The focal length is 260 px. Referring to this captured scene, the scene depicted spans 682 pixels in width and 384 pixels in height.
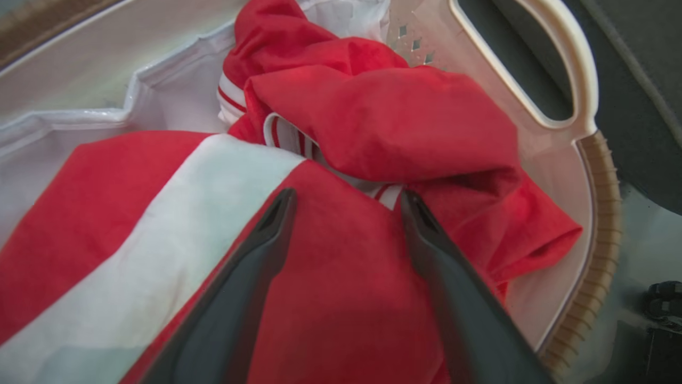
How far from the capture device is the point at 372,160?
10.7 centimetres

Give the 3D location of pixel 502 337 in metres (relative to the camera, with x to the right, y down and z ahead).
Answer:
(0.041, 0.041, 0.065)

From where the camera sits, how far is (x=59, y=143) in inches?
4.42

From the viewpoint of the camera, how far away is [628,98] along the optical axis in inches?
9.12

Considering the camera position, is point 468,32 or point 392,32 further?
point 392,32

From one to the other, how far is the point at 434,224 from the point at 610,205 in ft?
0.337

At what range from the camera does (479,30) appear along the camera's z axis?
0.491ft

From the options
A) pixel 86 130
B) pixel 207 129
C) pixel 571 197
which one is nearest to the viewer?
pixel 86 130

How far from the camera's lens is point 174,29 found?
0.405 ft

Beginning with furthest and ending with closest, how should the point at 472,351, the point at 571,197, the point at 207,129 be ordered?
the point at 207,129
the point at 571,197
the point at 472,351

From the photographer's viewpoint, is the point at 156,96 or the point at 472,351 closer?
the point at 472,351

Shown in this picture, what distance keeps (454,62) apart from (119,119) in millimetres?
195

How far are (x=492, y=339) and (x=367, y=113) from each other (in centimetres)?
8.5

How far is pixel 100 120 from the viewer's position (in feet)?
0.391

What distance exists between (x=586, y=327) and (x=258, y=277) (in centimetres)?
14.1

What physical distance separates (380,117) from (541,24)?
3.91 inches

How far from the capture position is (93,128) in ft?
0.392

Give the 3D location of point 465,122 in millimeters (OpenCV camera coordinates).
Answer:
(60, -28, 128)

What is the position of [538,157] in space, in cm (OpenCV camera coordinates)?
(11.8, -1.4, 15.5)

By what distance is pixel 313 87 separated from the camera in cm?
12.5

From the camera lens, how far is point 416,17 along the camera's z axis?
16.3 centimetres

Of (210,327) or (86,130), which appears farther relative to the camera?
(86,130)

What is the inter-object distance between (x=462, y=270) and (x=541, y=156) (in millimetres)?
114
